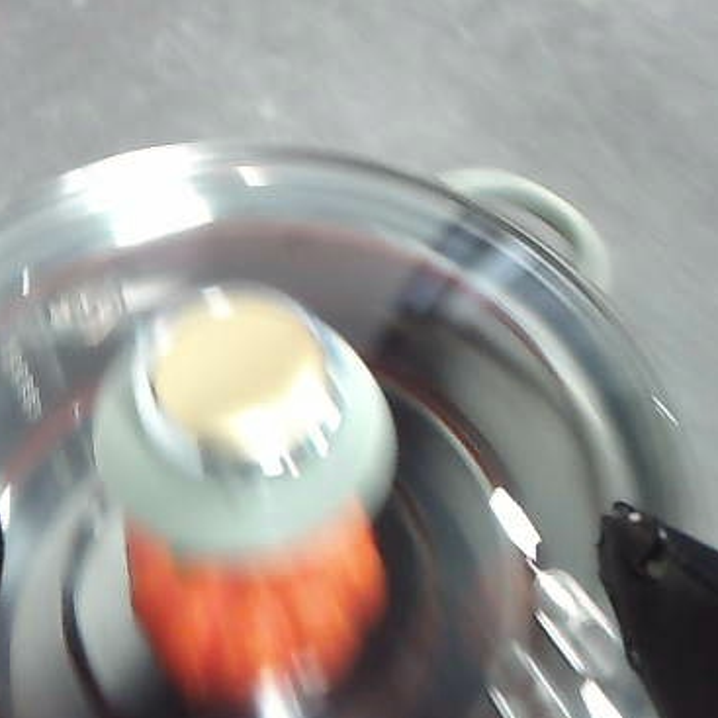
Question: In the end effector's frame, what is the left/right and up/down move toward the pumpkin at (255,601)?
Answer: left 0.015 m; down 0.087 m

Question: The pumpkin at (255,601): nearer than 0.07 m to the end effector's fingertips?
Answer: no

